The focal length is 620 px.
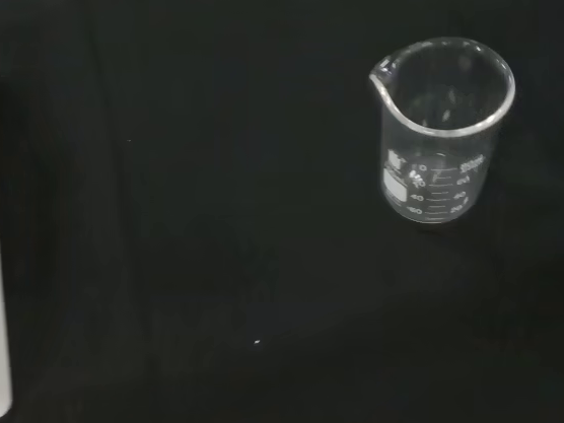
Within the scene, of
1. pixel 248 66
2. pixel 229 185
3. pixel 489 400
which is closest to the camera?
pixel 489 400

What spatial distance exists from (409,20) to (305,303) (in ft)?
0.633

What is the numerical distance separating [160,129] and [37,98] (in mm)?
83

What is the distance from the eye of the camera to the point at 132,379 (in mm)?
281

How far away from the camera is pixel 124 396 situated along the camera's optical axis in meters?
0.278

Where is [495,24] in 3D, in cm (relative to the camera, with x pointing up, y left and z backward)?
(11.0, -12.5, -36.8)

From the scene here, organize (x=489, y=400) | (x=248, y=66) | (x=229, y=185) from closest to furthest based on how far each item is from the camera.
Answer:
(x=489, y=400)
(x=229, y=185)
(x=248, y=66)

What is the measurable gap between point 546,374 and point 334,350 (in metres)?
0.090

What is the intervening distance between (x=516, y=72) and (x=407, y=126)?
136mm

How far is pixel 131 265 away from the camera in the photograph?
311 mm

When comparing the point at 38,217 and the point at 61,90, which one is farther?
the point at 61,90

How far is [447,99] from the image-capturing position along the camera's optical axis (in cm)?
28.8

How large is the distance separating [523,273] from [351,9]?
19.7 cm

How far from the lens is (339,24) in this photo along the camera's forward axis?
0.383 meters

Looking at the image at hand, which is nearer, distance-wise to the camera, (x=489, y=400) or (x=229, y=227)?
(x=489, y=400)

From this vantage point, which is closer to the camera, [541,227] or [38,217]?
[541,227]

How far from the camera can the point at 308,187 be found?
32.5 centimetres

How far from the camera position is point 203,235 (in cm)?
31.6

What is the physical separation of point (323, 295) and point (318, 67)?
14.5cm

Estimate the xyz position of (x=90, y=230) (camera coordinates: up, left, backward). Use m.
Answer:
(-0.010, 0.100, -0.324)

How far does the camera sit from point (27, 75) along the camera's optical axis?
0.387 metres

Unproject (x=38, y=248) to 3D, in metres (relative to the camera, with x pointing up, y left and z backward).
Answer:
(-0.019, 0.126, -0.322)

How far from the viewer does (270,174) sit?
1.086 feet
